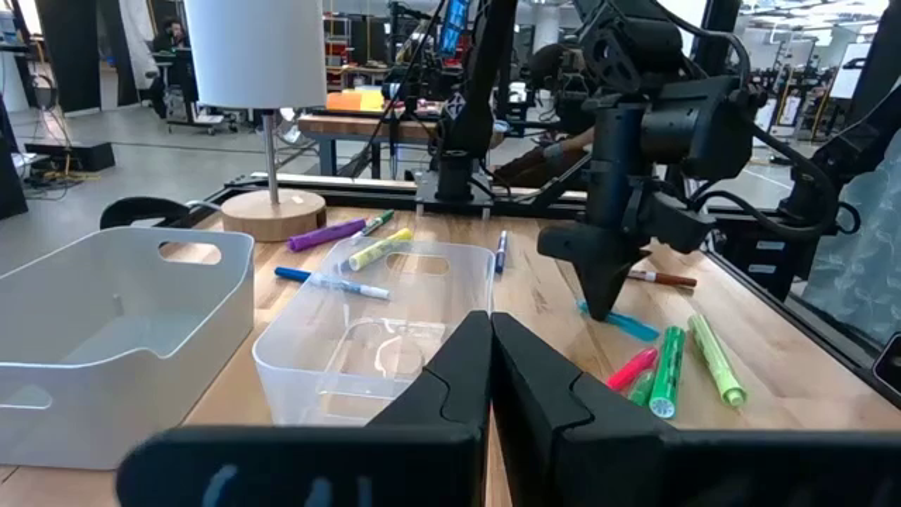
Q: Exercise: find the lateral displacement from the fingertips to the pink highlighter near (642, 361). Give it in millimeters. Number only. Positive means right.
A: +150
Q: How distant is the yellow-green marker near (734, 395) from the gripper fingertips? Give it in millimeters. Number only.
A: 323
Q: What forward advance puts the fingertips level with the pink highlighter near (642, 361)? Give it in millimeters. Number only.
A: 238
Q: in gripper frame, up/down to the pink highlighter near (642, 361)? Give it in millimeters. Number only. Use signs: + is up.
A: -159
